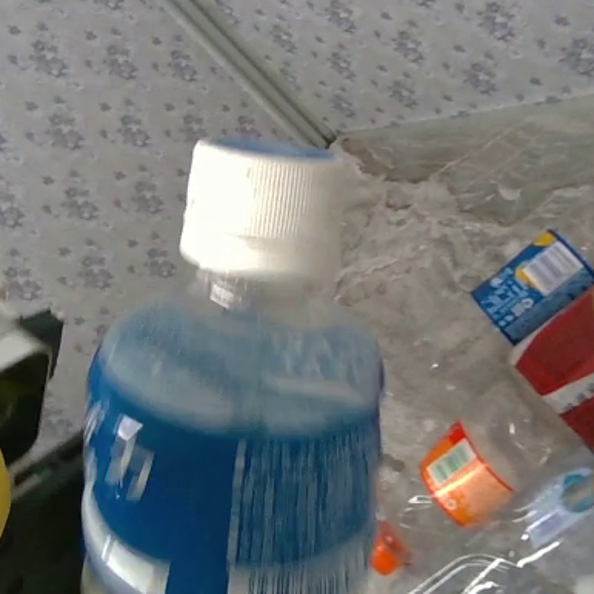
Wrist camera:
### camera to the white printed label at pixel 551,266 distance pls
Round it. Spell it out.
forty-two centimetres

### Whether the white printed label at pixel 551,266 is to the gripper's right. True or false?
true

